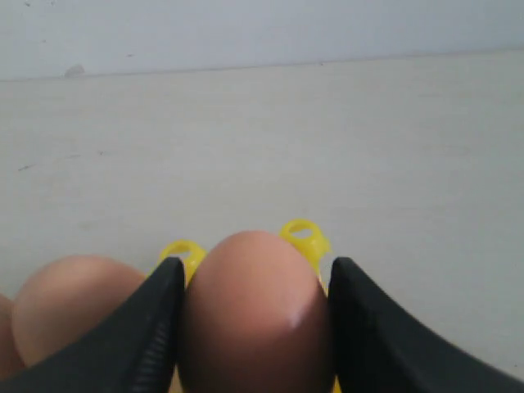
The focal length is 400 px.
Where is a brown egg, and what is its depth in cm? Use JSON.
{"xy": [255, 331], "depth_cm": 9.0}
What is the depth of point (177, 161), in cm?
27.1
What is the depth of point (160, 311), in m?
0.091
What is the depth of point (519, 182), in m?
0.221
